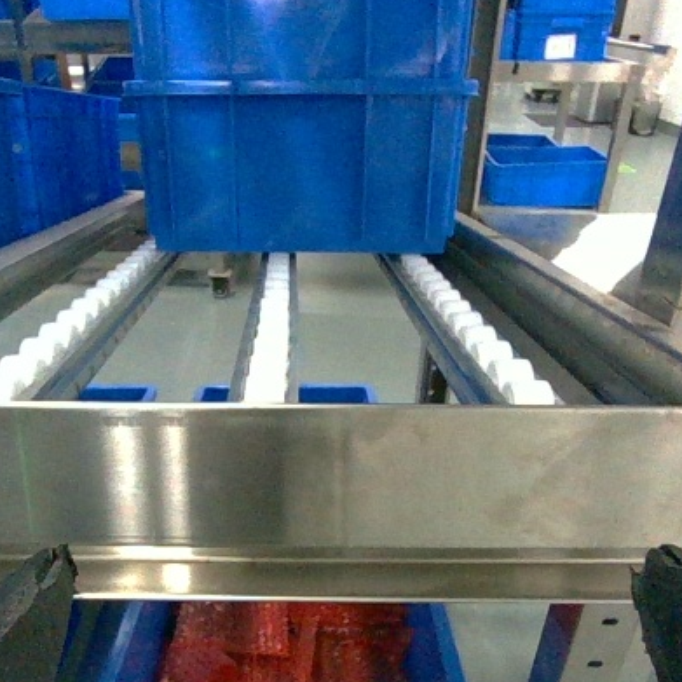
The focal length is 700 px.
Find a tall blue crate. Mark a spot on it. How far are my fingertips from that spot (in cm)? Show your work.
Where the fingertips would meet: at (349, 567), depth ≈ 10.1 cm
Tall blue crate: at (285, 93), depth ≈ 67.6 cm
Ahead = object depth - fingertip depth = 67.6 - 10.1 = 57.5 cm
Right of the fingertips ≈ -1.1 cm
Down from the fingertips ≈ -32.8 cm
Total distance = √(ahead² + right² + down²) = √(57.5² + (-1.1)² + (-32.8)²) = 66.2 cm
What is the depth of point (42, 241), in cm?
67.1
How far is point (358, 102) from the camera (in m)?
0.682
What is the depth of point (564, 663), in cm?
56.8
